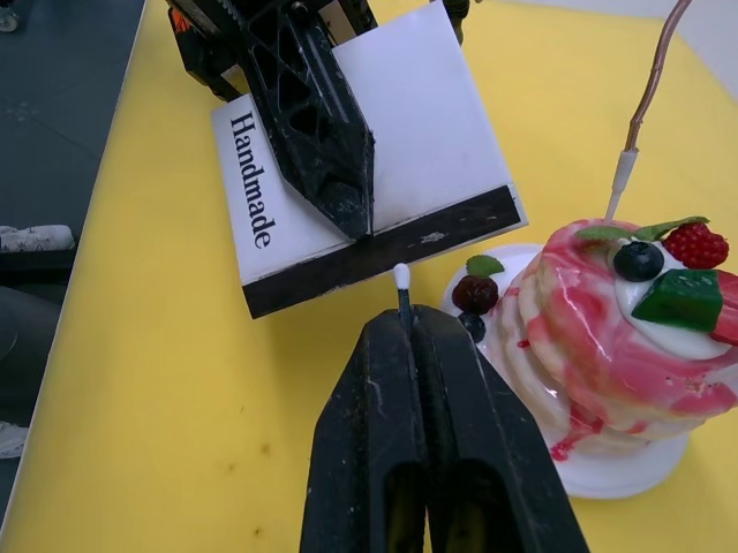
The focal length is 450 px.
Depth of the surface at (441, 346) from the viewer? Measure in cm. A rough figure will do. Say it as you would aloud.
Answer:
Seven centimetres
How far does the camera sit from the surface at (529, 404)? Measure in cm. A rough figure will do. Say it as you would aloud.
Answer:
Eighteen centimetres
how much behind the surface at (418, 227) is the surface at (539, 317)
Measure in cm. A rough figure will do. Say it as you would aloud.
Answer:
Five centimetres
